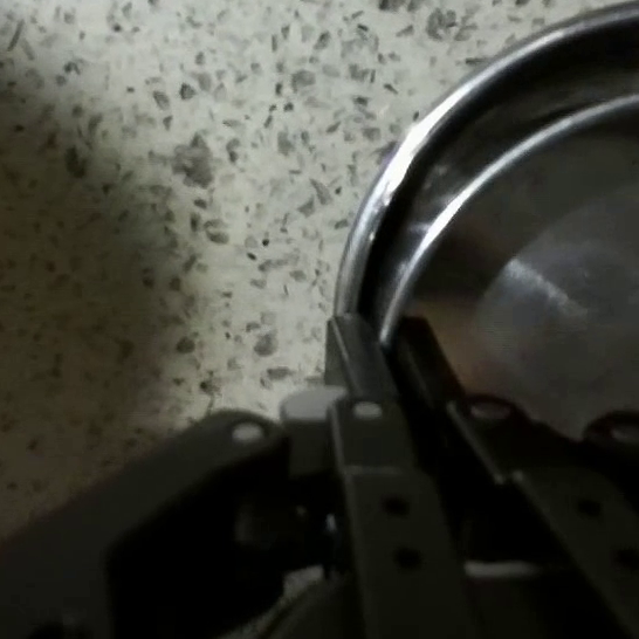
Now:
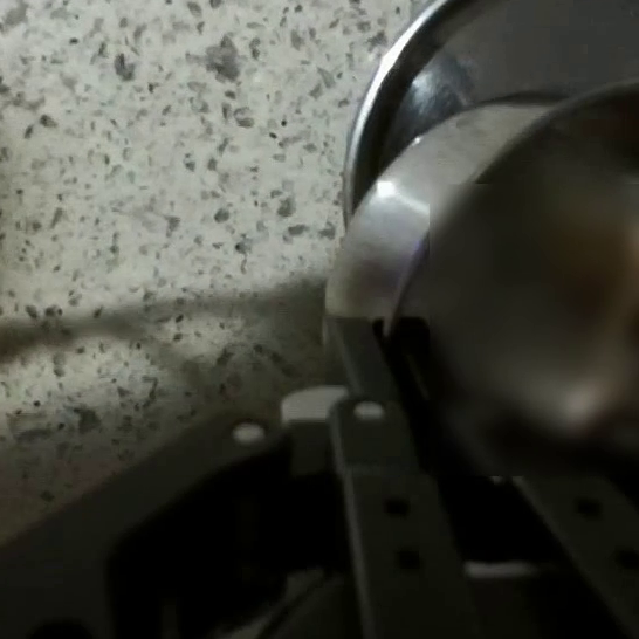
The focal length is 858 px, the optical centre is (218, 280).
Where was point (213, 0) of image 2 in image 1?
[184, 91]
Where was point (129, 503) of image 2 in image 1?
on the gripper
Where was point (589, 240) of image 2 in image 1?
hidden
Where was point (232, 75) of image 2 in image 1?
[203, 181]
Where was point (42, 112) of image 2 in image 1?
out of view
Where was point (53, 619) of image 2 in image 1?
on the gripper
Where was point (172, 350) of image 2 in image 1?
hidden
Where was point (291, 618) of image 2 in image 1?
on the gripper
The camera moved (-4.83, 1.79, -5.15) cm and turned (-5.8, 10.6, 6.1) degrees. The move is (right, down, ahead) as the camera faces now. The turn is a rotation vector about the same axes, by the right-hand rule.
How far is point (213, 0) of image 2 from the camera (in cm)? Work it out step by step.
Same point in image 1: (184, 91)
Lens distortion: small
Without the rotation = (184, 91) rotated by (5.8, -10.6, -6.1) degrees = (-7, 5)
Disparity in x = -7 − 213 = -220 px
Pixels from centre = -7 − 218 = -225 px
Depth = (focal length × move right − pixels from centre × move ahead) / disparity = (858 × (-4.83) − (-225) × (-5.15)) / (-220) = (-4144.14 − 1158.75) / (-220) = -5302.89 / (-220) = 24.1 cm
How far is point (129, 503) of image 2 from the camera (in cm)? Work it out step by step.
Same point in image 1: it moves with the camera, so can't triangulate
Depth ≈ 10.4 cm
